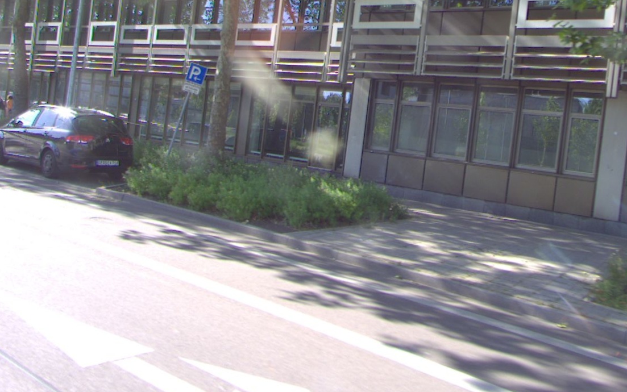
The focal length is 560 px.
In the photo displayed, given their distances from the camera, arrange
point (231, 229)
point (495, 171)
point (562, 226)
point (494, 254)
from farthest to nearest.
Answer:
point (495, 171), point (562, 226), point (231, 229), point (494, 254)

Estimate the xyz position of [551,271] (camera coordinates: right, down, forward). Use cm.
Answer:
(352, 108, 799)

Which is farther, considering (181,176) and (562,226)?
(562,226)

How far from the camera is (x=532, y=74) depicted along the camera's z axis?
542 inches

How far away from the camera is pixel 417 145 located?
52.9ft

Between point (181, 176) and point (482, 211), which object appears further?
point (482, 211)

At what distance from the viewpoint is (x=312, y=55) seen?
20115 millimetres

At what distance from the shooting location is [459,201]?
49.5 ft

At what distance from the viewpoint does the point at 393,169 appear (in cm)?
1635

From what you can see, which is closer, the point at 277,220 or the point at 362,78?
the point at 277,220

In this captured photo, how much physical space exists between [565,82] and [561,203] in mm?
2882

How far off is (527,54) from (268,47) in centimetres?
1253

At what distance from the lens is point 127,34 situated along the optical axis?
28709 mm

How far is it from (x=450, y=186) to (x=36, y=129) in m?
10.3

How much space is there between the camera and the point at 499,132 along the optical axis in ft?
48.2

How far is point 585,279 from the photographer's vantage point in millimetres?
7770

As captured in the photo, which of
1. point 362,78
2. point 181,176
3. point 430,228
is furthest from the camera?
point 362,78

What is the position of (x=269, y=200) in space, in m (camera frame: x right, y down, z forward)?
(-0.75, 0.07, 10.11)

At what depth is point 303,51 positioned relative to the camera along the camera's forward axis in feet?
71.3

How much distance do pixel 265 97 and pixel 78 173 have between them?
32.2ft

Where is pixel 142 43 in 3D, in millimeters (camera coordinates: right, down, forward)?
(-7620, -6684, 26217)

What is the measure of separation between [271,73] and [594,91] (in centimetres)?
1215

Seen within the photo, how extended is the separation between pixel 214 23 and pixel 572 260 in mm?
20038
